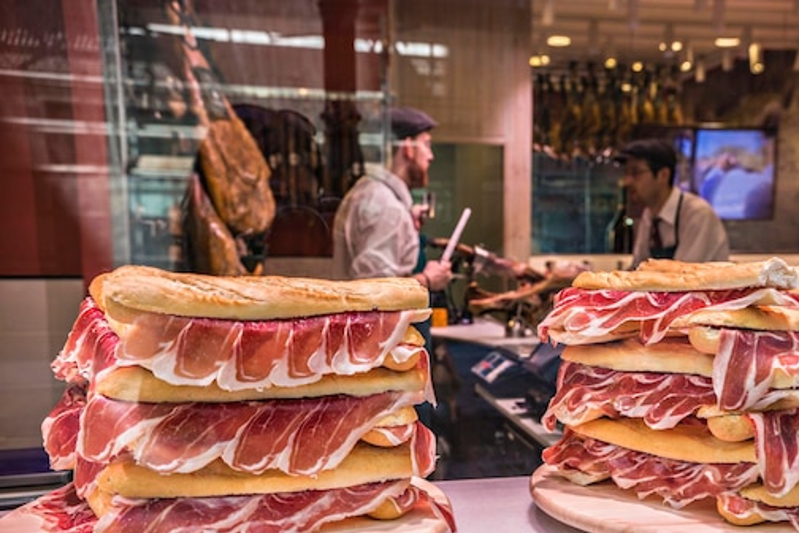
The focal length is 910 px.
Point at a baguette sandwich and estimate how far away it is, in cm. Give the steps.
Pixel: (235, 413)
Opposite edges: (48, 451), (428, 375)
Apparent size = √((428 − 48)² + (451 − 375)²) = 388 px
True size ≈ 27.2 cm
Depth = focal length × true size ÷ apparent size = 910 × 27.2 ÷ 388 = 63.8 cm
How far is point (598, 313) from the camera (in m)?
0.770
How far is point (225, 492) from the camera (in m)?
0.635
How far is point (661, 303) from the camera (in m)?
0.741
